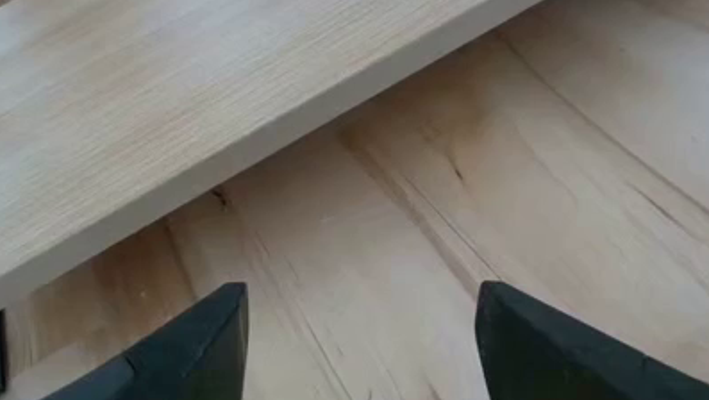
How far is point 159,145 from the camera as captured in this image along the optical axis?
0.194m

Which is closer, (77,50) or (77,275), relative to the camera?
(77,275)

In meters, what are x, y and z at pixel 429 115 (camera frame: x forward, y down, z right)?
(0.236, -0.034, 0.030)

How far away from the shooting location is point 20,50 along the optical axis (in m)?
0.265

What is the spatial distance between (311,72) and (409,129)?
0.053m

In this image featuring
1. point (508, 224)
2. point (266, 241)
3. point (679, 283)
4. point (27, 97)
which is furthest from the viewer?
point (27, 97)

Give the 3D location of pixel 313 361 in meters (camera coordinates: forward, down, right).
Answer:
(0.179, 0.051, -0.013)

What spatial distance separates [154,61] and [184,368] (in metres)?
0.187

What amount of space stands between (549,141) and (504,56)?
52mm

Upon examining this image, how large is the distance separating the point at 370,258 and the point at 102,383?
0.139m

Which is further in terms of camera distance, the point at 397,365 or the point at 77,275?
the point at 77,275

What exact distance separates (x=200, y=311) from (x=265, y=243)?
0.126 m

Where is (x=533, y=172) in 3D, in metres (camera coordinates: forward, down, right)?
(0.205, -0.009, 0.061)

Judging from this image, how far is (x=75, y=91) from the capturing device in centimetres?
22.9

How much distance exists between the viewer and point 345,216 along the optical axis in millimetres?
213

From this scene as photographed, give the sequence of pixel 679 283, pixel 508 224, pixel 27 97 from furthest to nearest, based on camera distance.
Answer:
pixel 27 97
pixel 508 224
pixel 679 283

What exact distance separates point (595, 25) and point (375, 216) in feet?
0.409

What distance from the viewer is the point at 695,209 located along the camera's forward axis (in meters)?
0.182

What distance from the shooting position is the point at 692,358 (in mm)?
155

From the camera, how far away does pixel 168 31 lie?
9.52 inches

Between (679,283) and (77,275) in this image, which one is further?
(77,275)

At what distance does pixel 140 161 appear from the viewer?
0.626 feet

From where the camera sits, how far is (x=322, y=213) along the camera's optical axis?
0.217m
